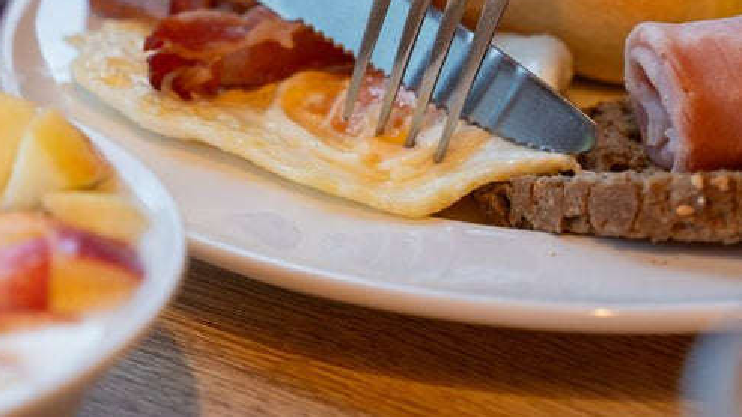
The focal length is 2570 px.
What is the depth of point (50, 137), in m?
0.416
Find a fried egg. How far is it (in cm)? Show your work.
Pixel: (319, 128)
Edges: (76, 79), (572, 164)
Span in the image = √((572 - 76)² + (164 - 79)²) = 503 px
Real span ≈ 10.0 cm
Depth = focal length × real span / span in the image = 2570 × 10.0 / 503 = 51.1 cm
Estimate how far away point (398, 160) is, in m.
0.496
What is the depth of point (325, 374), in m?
0.458
